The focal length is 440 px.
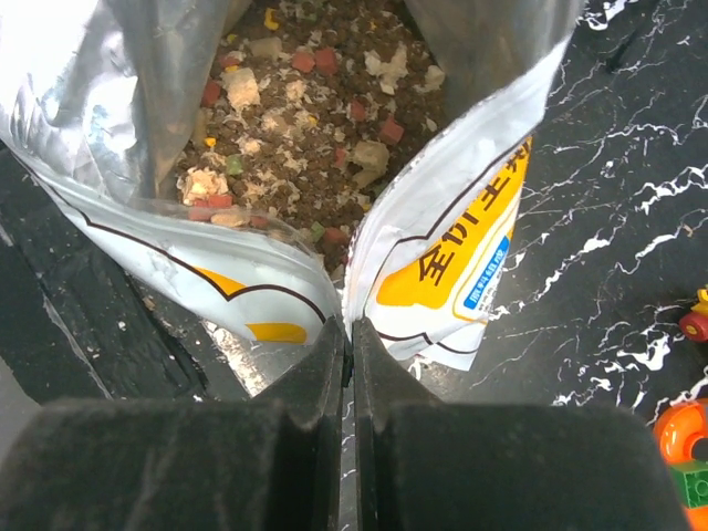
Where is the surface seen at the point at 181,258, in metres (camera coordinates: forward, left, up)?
(0.143, 0.057, 0.004)

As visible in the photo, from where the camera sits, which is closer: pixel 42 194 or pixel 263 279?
pixel 263 279

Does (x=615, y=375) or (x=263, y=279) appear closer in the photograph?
(x=263, y=279)

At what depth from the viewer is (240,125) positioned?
282mm

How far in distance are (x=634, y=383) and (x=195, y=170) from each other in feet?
1.45

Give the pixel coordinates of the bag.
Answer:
[465, 221]

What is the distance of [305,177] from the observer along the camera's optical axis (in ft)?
0.96

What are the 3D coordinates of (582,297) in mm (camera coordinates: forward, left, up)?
(424, -224, -27)

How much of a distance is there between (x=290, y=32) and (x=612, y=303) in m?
0.38

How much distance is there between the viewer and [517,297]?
0.42 meters

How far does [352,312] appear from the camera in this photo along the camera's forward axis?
136 millimetres

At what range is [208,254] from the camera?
14.2cm

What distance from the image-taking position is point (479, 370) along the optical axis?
1.340 ft

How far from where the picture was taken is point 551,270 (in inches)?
16.63

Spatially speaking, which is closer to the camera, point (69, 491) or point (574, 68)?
point (69, 491)

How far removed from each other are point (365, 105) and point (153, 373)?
0.945 ft

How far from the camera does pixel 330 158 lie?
0.30 m

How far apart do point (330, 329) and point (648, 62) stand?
0.51 metres
